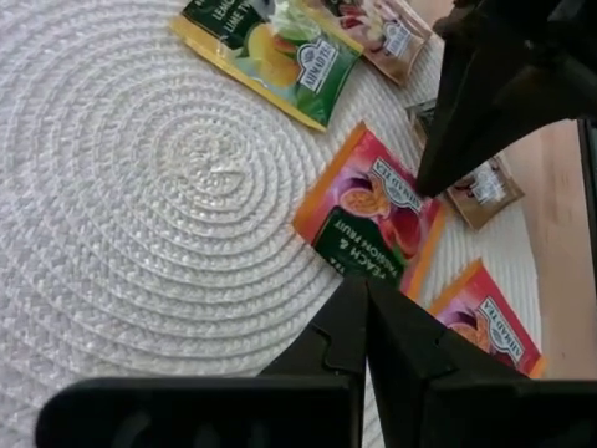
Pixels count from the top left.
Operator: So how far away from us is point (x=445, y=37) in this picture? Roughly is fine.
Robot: Around 18 cm.
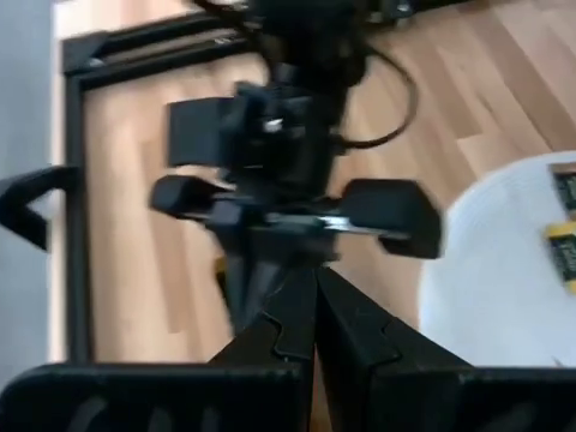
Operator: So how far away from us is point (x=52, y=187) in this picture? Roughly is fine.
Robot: Around 40 cm.
